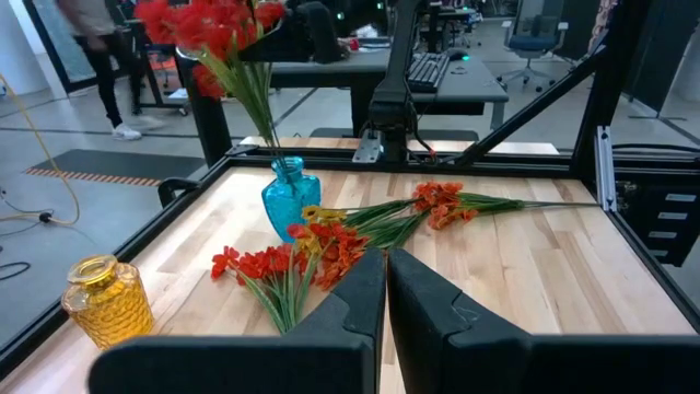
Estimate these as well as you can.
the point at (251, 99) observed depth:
41.9 centimeters
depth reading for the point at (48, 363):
38.2 centimeters
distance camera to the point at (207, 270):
50.3 centimeters
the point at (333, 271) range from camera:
46.3 centimeters
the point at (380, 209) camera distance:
55.7 centimeters
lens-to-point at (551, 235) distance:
53.1 centimeters
